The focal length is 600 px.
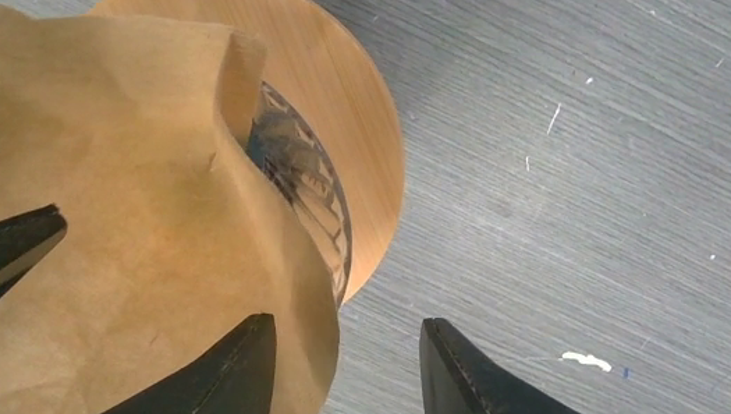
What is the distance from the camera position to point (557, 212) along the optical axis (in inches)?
13.27

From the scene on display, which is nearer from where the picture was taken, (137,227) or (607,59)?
(137,227)

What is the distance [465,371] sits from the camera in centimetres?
10.2

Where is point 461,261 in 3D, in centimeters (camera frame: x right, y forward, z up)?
(5.6, 35.0, -3.2)

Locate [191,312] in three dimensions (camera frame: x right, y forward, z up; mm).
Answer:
(-49, 169, -30)

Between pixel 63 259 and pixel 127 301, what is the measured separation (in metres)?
0.020

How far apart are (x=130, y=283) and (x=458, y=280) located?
22.3 cm

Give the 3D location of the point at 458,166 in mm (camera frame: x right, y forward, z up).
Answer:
(51, 333, 21)

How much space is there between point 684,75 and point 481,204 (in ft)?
0.392

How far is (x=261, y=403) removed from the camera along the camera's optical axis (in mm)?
123

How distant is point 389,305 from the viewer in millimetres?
363

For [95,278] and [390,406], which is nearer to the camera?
[95,278]

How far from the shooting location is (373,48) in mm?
317

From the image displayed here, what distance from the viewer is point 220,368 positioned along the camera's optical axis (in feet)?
0.337

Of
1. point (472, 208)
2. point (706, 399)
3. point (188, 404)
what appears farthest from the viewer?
point (706, 399)

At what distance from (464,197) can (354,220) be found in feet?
0.518

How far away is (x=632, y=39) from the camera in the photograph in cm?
30.7

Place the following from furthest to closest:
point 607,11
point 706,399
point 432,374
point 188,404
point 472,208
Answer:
1. point 706,399
2. point 472,208
3. point 607,11
4. point 432,374
5. point 188,404

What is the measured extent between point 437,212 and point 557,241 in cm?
7.0

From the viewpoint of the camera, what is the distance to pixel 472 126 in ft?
1.068

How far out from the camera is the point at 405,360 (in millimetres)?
374

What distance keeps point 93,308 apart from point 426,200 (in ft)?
0.693

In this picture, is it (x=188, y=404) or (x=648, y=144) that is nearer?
(x=188, y=404)
